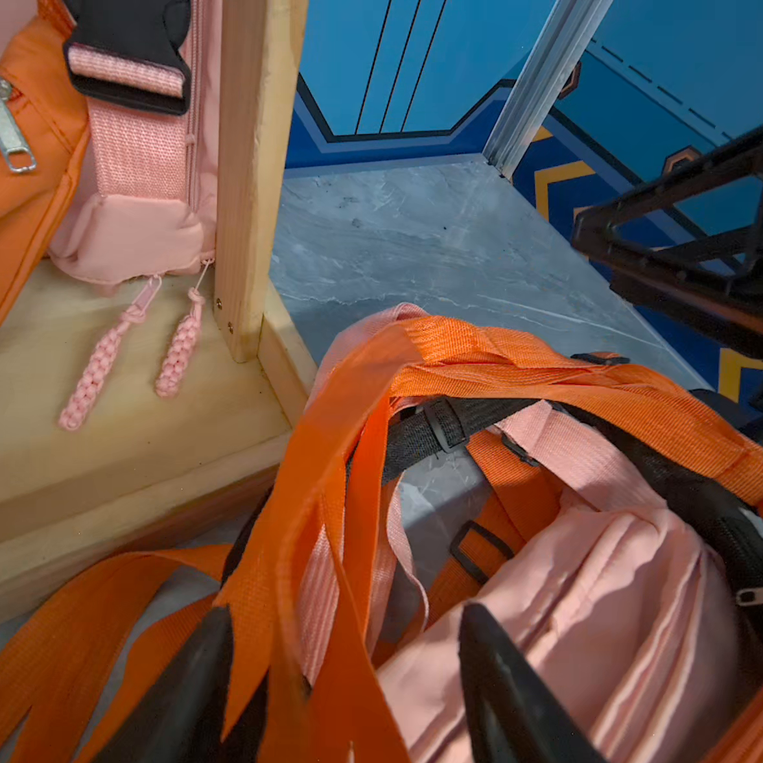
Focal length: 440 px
[request] How far is the pink fabric waist bag at <610, 601> in front of your fingers, counting only the direction they point? In inches, please. Just the number.
[reply] 3.0
[request] Left or right: where is the pink fabric waist bag at <610, 601> relative to the jaws?
[reply] right
